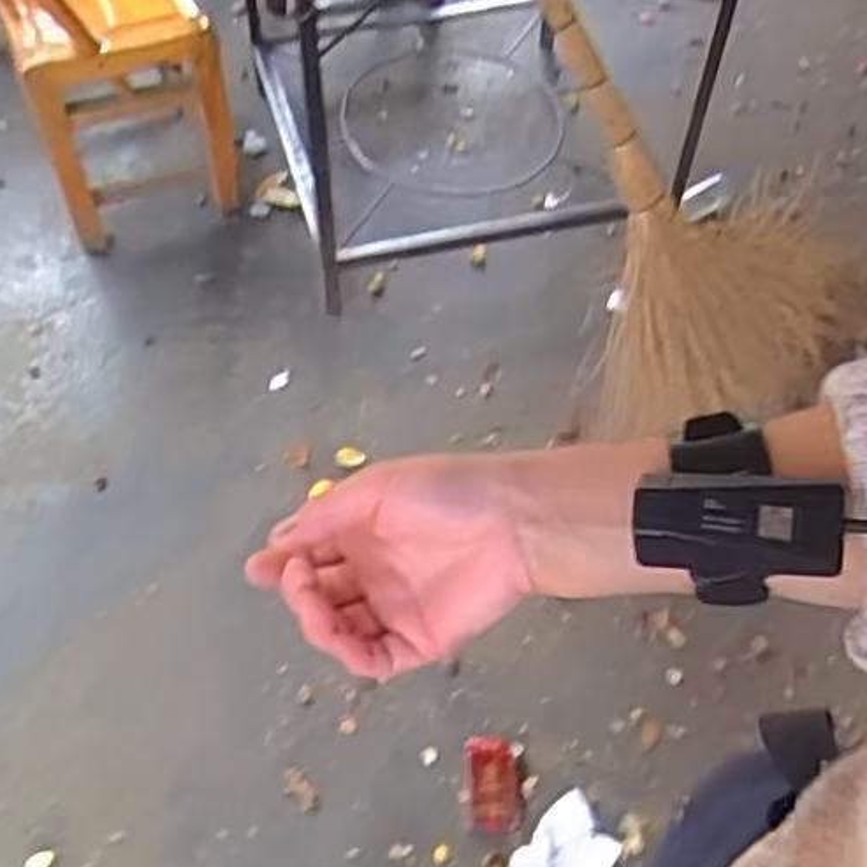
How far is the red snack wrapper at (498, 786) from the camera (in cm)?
128.9
